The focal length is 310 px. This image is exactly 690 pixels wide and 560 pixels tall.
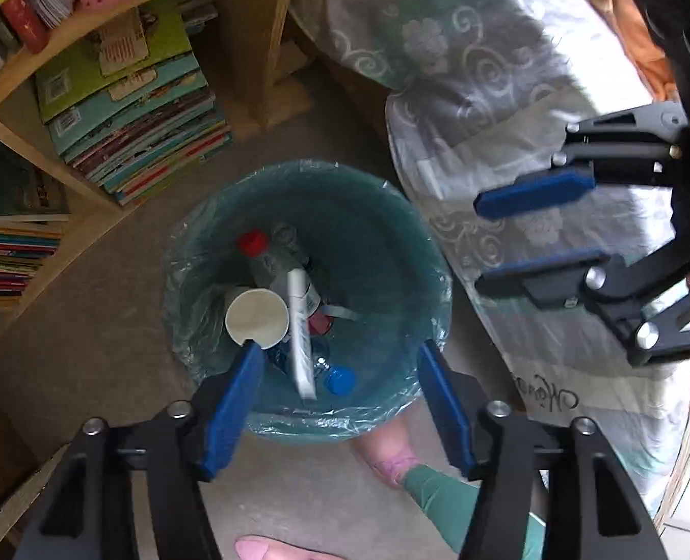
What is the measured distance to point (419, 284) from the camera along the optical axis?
28.7cm

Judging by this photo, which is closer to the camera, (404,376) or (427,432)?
(404,376)

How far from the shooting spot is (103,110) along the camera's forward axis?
0.23 meters

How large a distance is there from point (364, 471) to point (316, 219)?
506 mm

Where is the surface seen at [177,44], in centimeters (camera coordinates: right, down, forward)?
(-18.3, -25.9, 23.5)

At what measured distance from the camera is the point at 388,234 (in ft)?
0.98

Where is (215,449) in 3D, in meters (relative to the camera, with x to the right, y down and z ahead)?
(-0.033, 0.044, 0.067)

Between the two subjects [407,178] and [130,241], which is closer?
[407,178]

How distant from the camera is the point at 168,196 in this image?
465mm

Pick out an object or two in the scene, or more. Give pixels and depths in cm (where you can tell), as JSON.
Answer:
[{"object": "white marker", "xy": [298, 332]}, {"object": "paper cup", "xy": [257, 314]}, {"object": "patterned quilt", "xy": [491, 98], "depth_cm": 22.1}, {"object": "wooden bookshelf", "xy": [257, 42]}, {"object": "red cap", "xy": [253, 243]}, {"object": "teal bin", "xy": [379, 240], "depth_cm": 31.3}]

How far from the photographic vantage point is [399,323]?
1.036 ft

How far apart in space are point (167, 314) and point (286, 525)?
1.763 ft

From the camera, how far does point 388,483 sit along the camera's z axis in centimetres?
56.1

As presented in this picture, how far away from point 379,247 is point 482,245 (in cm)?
12.2

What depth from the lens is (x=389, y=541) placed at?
1.815ft

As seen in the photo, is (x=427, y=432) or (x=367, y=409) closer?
(x=367, y=409)

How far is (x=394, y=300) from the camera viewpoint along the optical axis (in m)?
0.33

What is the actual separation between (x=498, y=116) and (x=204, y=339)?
0.34m
